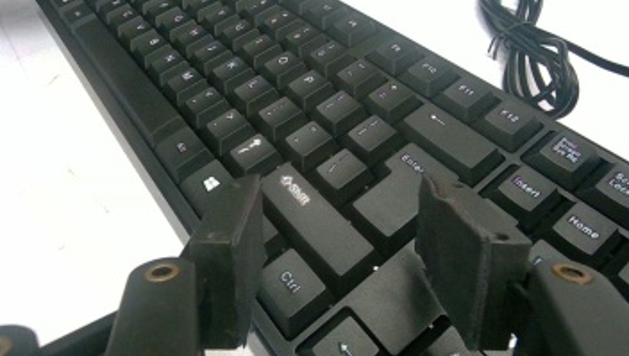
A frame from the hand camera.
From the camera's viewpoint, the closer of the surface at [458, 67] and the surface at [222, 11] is the surface at [458, 67].
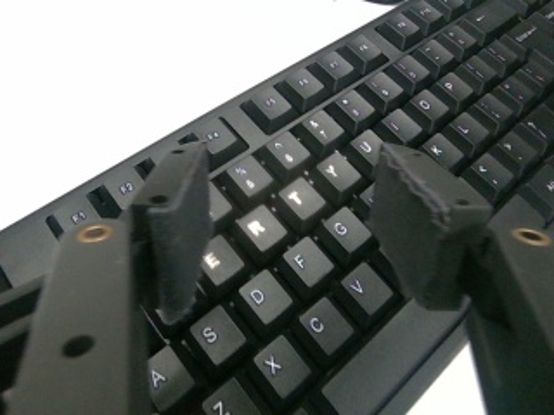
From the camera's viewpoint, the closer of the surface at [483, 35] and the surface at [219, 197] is the surface at [219, 197].
